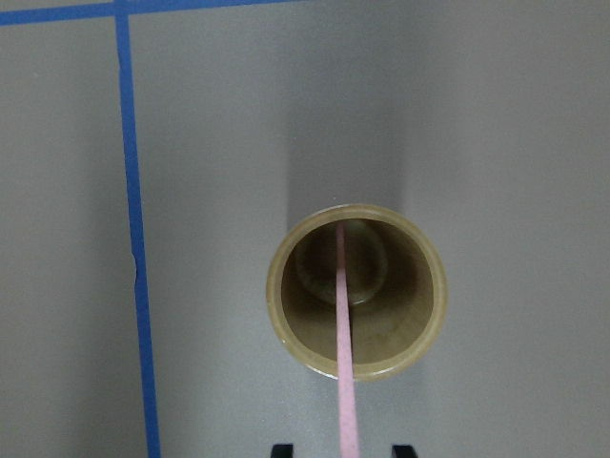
(1) With the gripper opened to 20 centimeters, will the tan cup fit between the fingers?
Solution: yep
(2) I'd like the distance from the camera to the tan cup. In cm, please.
Solution: 20.4 centimeters
